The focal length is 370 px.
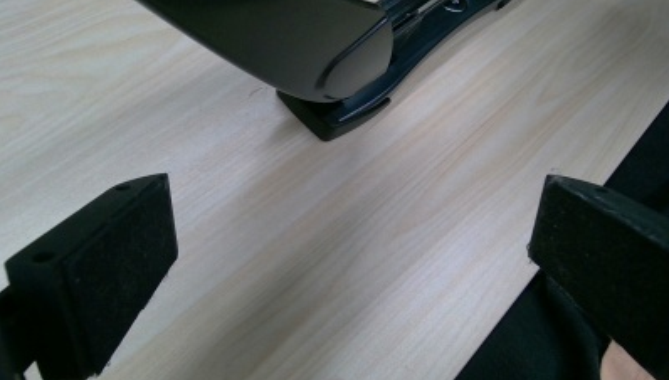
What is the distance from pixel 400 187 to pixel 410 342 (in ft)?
0.261

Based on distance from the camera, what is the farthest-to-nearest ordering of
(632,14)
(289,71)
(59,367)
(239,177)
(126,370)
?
1. (632,14)
2. (239,177)
3. (126,370)
4. (289,71)
5. (59,367)

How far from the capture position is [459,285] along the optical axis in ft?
0.628

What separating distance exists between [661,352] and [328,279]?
130 mm

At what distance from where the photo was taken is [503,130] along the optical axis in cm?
23.4

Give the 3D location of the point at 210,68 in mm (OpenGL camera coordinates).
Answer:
(-71, 70, -207)

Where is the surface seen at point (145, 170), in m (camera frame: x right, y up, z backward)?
(-0.094, 0.010, -0.179)

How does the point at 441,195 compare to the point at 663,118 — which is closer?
the point at 441,195

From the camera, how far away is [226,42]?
83 millimetres

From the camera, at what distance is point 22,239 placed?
0.157 metres

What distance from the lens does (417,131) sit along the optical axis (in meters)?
0.219

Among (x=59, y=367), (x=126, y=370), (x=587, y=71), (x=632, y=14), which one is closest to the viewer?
(x=59, y=367)

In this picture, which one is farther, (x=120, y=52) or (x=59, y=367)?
(x=120, y=52)

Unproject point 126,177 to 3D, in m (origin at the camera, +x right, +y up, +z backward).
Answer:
(-0.102, 0.006, -0.176)

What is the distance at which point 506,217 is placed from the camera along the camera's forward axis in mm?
211

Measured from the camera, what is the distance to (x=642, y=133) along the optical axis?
26.0 centimetres

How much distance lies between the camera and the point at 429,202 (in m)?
0.204

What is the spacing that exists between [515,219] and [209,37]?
0.637 feet

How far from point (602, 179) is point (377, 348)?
0.605ft

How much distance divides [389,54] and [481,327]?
141 millimetres

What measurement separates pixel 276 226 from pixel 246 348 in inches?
2.26

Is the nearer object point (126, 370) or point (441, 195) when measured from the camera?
point (126, 370)

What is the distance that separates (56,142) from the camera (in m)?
0.175
